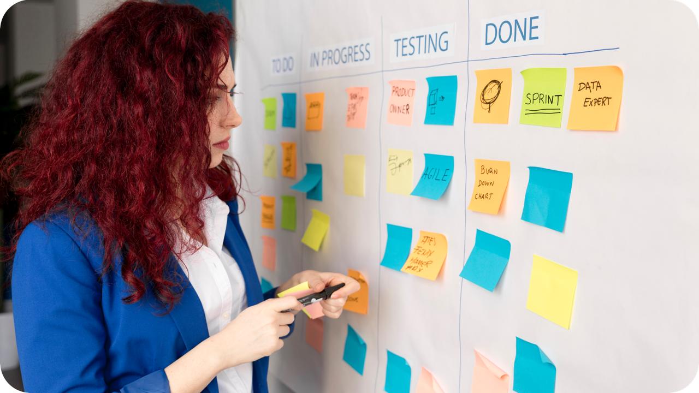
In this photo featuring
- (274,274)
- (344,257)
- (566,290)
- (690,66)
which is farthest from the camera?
(274,274)

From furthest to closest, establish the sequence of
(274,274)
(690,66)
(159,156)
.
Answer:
1. (274,274)
2. (159,156)
3. (690,66)

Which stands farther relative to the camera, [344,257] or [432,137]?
[344,257]

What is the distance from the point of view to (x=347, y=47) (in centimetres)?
116

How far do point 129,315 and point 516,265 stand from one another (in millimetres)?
614

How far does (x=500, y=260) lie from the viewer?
837 mm

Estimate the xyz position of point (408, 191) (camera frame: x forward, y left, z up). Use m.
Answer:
(1.03, -0.11, 0.01)

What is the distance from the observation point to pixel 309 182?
1.32m

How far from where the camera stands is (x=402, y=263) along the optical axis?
3.47 ft

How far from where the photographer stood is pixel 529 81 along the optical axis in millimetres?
768

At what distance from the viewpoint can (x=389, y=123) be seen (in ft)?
3.49

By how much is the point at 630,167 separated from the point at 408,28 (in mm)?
492

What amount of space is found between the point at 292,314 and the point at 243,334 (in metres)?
0.11

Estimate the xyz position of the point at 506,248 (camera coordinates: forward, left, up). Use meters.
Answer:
(0.83, -0.24, -0.08)

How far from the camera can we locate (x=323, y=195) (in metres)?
1.29

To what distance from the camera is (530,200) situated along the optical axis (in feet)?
2.56

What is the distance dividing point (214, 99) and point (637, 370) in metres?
0.76

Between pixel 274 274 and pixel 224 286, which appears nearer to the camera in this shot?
pixel 224 286

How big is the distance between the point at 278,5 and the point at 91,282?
845 millimetres

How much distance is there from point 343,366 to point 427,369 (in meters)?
0.31

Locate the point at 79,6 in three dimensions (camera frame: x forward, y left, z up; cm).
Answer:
(238, 117, 82)

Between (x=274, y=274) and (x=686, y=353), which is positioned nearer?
(x=686, y=353)

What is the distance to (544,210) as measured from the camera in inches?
29.9
